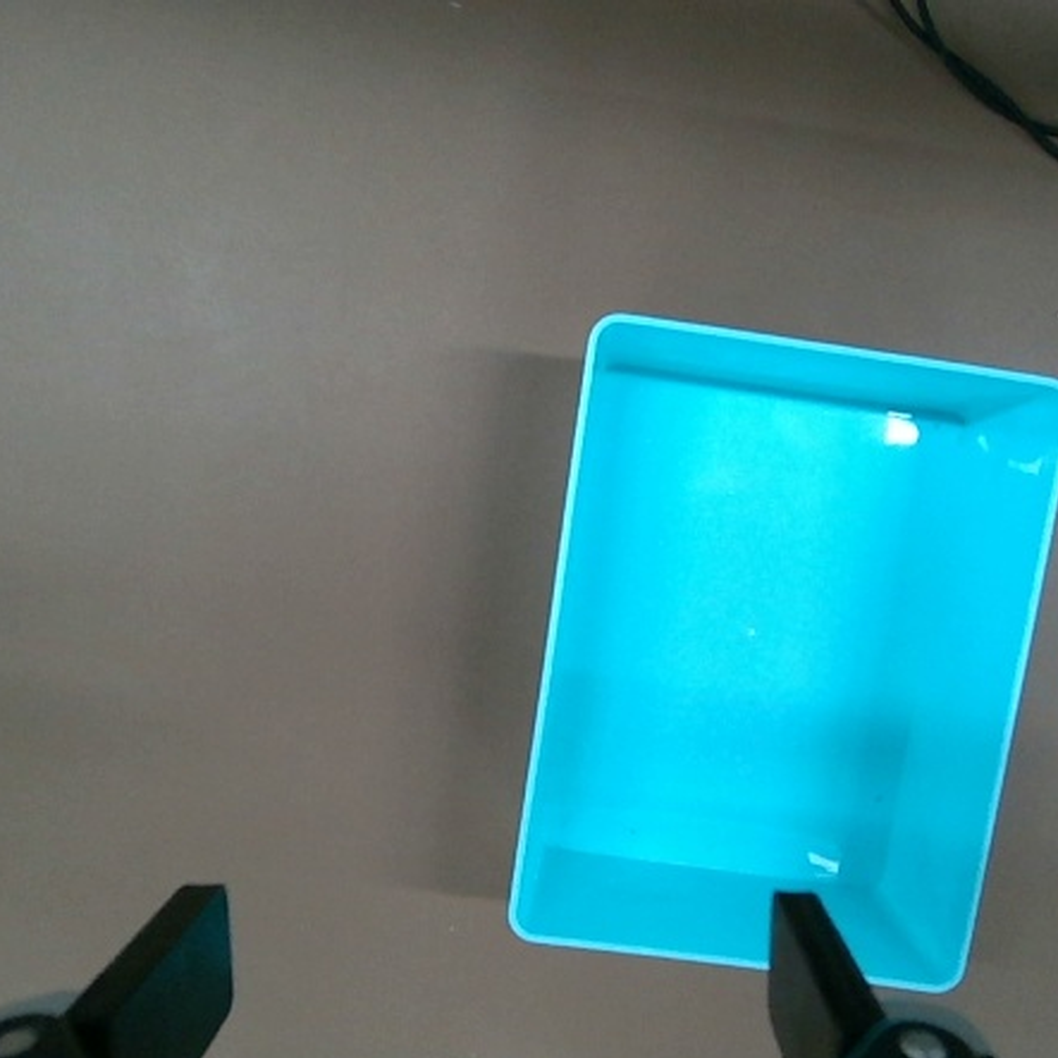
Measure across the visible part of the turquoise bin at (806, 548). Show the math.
Physical size ~ 31.7 cm
Edge pixels: (749, 966), (836, 346)
Size in pixels = sqrt((836 - 749)**2 + (966 - 346)**2) = 626 px
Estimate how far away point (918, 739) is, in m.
0.56
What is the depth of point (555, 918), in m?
0.49
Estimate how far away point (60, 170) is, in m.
0.53
